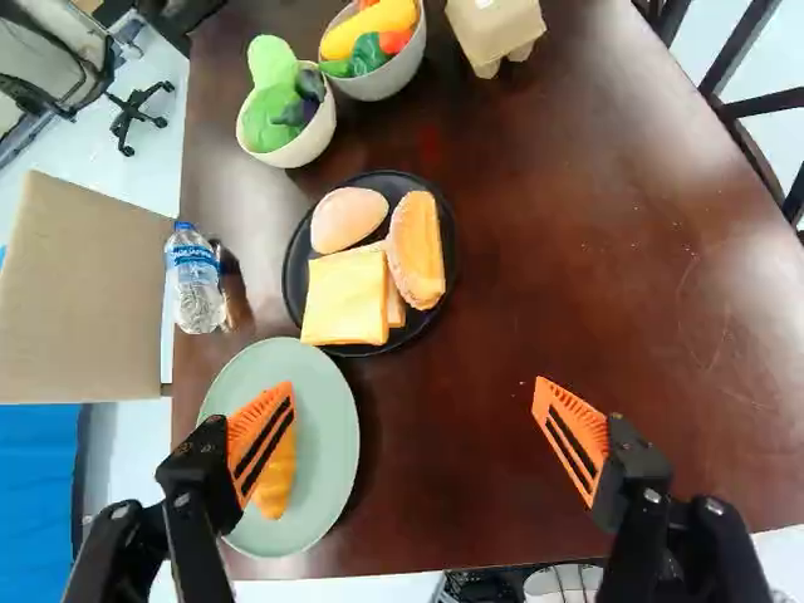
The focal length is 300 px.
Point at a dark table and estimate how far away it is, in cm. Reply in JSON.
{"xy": [528, 251], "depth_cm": 33.7}
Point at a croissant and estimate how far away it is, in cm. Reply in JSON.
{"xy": [278, 483], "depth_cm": 34.2}
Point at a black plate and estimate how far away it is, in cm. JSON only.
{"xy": [297, 273], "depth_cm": 42.8}
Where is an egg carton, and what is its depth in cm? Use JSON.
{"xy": [495, 28], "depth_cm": 35.3}
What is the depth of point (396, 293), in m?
0.353
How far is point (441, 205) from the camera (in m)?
0.376
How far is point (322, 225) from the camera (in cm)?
37.7
